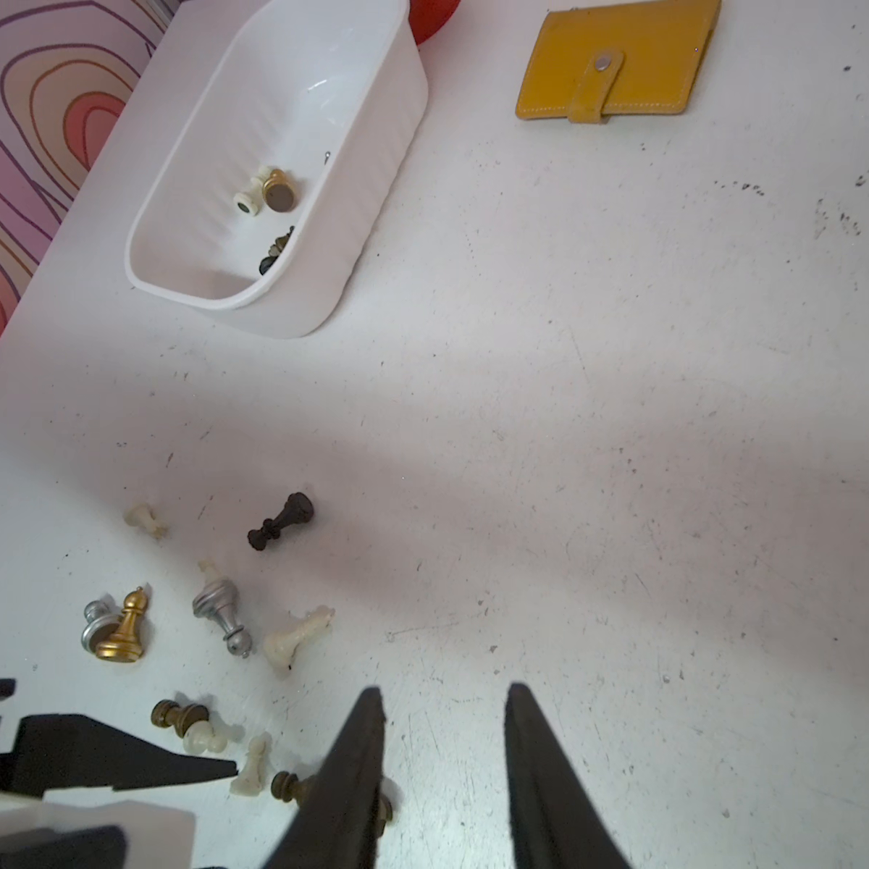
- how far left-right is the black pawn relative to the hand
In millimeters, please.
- 89 mm to the left
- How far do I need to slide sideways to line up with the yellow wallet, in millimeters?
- 99 mm to the right
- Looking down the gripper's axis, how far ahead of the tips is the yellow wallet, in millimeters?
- Approx. 298 mm
